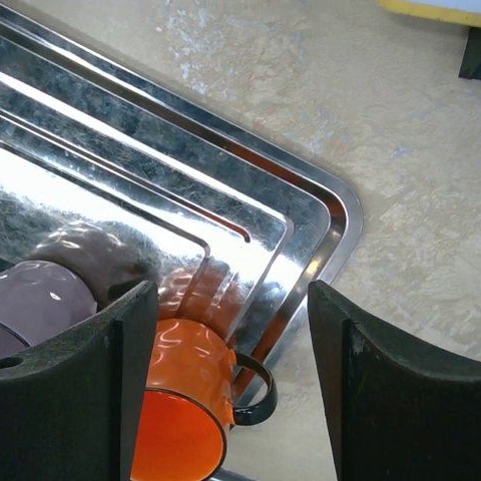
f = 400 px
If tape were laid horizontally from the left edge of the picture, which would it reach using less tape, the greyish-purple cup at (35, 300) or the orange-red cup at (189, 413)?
the greyish-purple cup

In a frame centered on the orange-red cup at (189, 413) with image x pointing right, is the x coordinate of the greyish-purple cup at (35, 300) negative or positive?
negative

